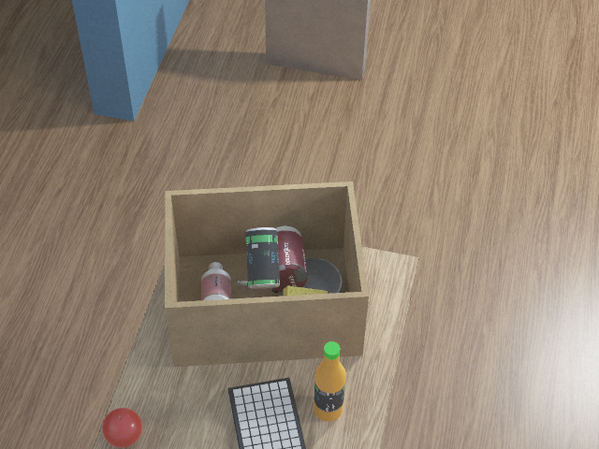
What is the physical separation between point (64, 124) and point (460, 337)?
5.083ft

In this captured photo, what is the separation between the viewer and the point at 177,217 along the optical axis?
2.37 metres

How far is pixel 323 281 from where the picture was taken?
95.75 inches

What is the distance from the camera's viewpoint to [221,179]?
3623 millimetres

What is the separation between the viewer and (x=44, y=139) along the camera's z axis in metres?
3.73

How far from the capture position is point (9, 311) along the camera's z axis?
10.787 feet

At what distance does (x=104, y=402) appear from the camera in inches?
121.89

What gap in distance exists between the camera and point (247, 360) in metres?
2.30

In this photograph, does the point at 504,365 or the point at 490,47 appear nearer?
the point at 504,365

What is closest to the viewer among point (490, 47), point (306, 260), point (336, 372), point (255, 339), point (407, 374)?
point (336, 372)

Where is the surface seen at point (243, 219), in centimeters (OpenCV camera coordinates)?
(-12.2, -1.1, 239.0)

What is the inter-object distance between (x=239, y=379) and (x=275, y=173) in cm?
144.5

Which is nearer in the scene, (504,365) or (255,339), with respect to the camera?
(255,339)

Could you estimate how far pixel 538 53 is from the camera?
4018mm

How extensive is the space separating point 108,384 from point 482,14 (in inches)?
80.41

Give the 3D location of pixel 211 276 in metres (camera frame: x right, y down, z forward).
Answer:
(-0.190, 0.112, 2.351)

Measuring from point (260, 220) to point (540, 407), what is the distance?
45.98 inches
